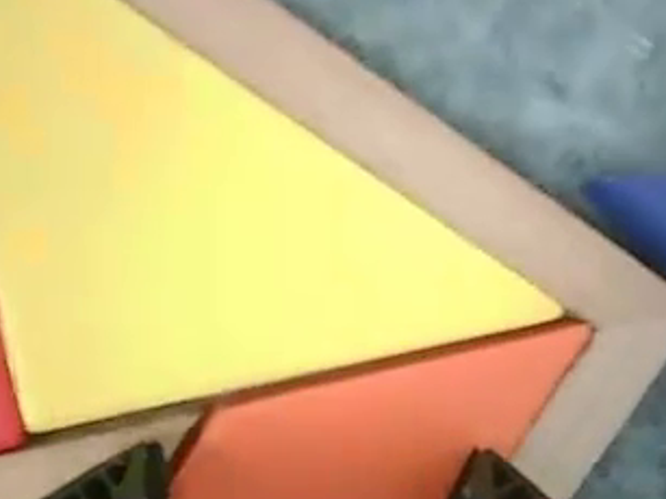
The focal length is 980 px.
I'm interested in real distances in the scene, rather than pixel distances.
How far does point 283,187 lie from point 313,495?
0.041 m

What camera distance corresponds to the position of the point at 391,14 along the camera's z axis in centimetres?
14.2

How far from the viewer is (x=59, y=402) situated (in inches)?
4.92

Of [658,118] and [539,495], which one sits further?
[658,118]

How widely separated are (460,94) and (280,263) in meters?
0.037

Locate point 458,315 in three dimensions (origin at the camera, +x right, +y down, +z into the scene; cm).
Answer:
(1.7, 0.9, 13.3)

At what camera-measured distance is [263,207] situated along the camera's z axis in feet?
0.421

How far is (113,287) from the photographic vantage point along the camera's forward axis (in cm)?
12.6

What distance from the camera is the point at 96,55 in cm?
12.3

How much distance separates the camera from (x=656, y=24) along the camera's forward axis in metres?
0.149

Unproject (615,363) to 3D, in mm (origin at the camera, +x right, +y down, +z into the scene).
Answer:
(37, 15, 135)

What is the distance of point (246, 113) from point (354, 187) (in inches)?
0.67

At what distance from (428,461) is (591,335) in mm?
27

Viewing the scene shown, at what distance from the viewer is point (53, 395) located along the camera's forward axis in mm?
125

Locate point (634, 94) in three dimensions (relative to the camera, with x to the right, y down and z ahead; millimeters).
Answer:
(42, -22, 147)

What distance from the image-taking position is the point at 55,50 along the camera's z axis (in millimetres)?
122

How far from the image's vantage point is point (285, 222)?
129 millimetres

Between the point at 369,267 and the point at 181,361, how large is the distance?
2.8cm

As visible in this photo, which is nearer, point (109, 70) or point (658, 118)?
point (109, 70)
